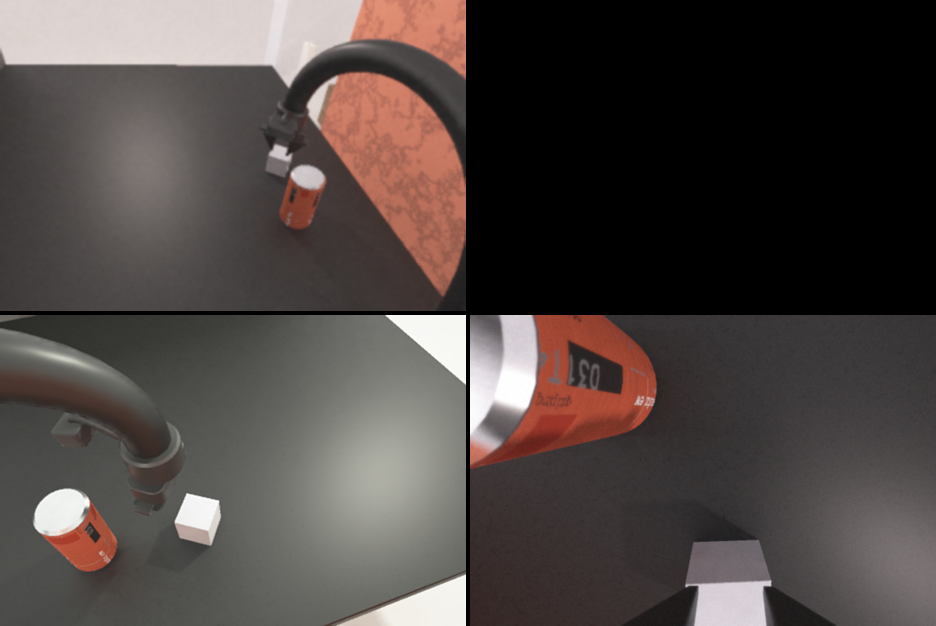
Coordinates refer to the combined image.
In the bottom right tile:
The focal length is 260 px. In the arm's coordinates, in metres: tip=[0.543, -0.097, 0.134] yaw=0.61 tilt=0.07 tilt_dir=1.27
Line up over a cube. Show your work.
Cube: pixel (728, 583)
Spot straight below the gripper: (726, 521)
Offset right in the image ≈ 0.001 m
Offset up in the image ≈ -0.016 m
Image right, in the arm's axes = (cos(yaw), sin(yaw)) = (cos(0.61), sin(0.61)) = (0.820, 0.573)
Image up, in the arm's axes = (-sin(yaw), cos(yaw)) = (-0.573, 0.820)
Move = offset right × image right + offset up × image up = 0.001 × (0.820, 0.573) + (-0.016) × (-0.573, 0.820) = (0.010, -0.013) m
Goal = tip + move = (0.543, -0.097) + (0.010, -0.013) = (0.553, -0.110) m
Length of the move = √(0.010² + (-0.013)²) = 0.016 m
Lined up before the move (within 0.02 m)? 0.016 < 0.02, so yes
